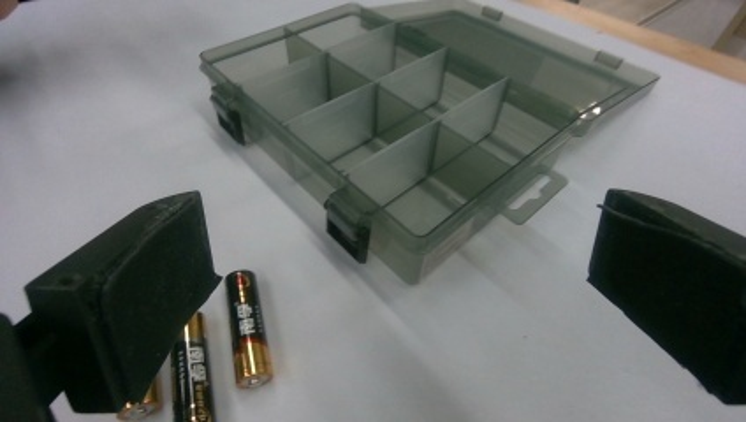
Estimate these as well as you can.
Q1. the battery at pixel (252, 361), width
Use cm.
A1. 1.3 cm

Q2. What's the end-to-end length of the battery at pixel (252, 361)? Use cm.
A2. 5.0 cm

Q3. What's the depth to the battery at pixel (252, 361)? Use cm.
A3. 15.0 cm

